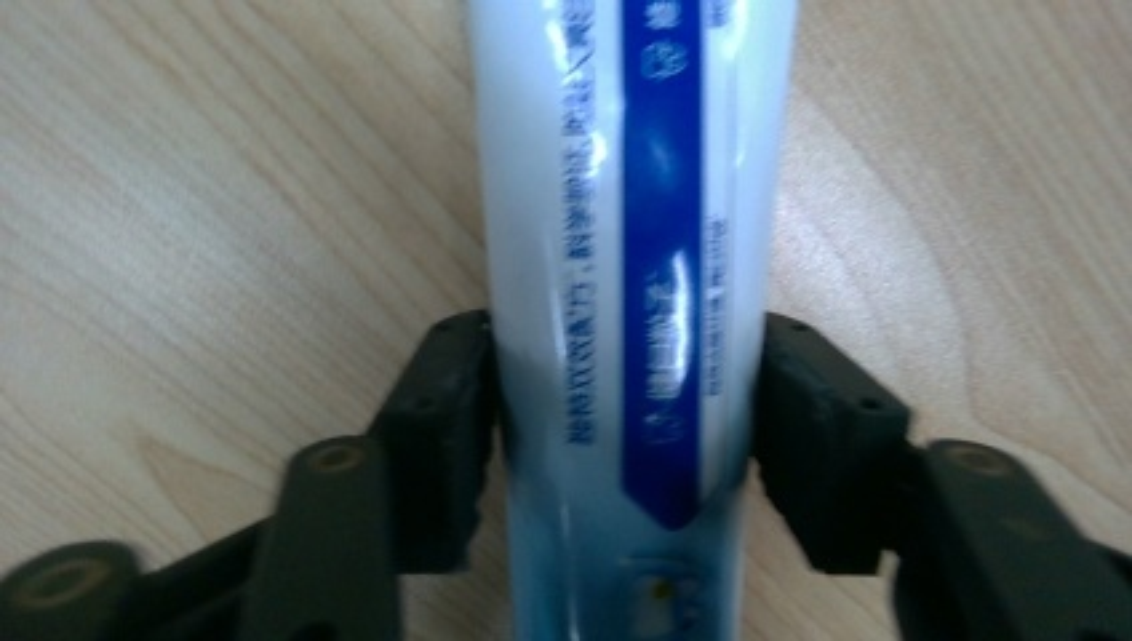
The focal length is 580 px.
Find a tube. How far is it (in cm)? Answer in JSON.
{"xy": [628, 241], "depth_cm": 6.5}
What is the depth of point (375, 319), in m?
0.107
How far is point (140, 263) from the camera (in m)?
0.106
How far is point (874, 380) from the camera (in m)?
0.072
